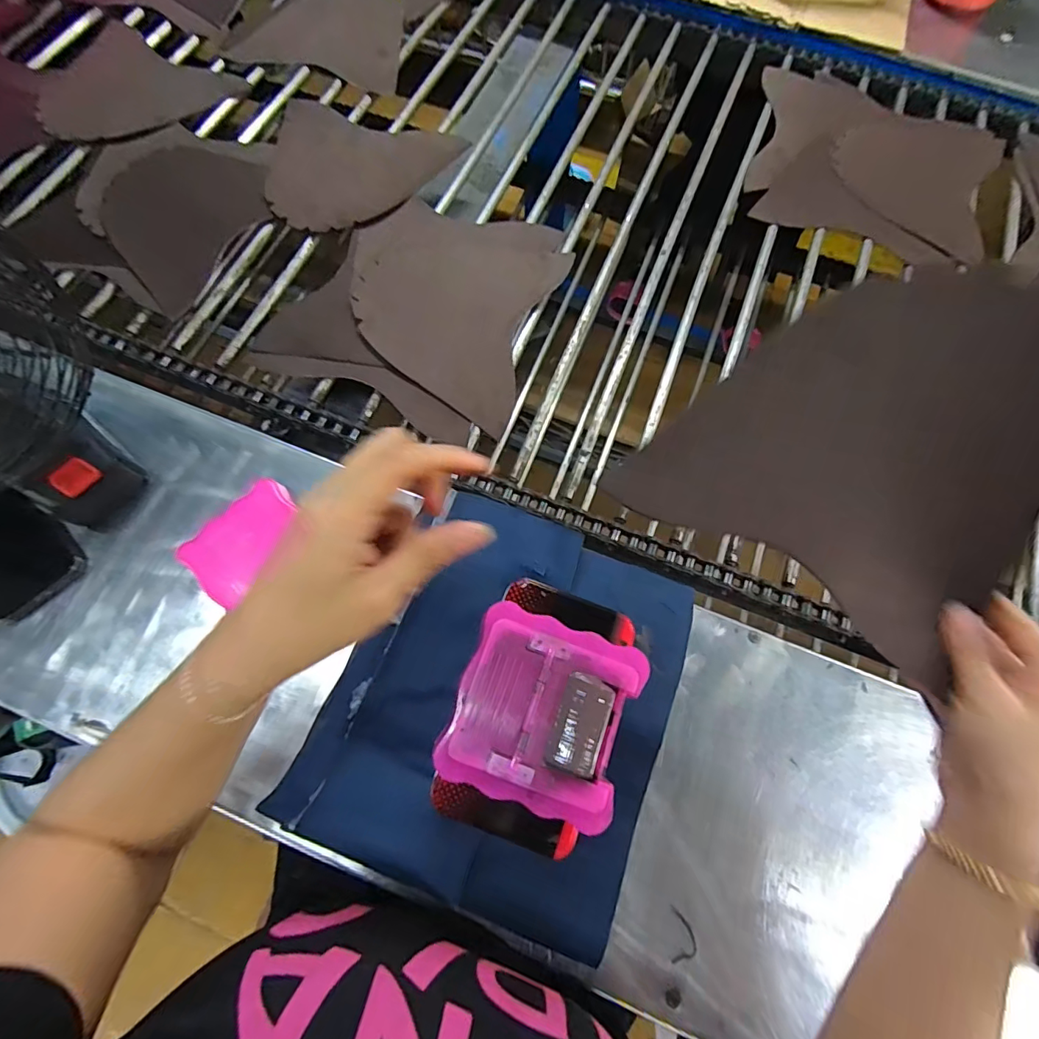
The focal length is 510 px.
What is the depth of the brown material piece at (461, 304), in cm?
58.3
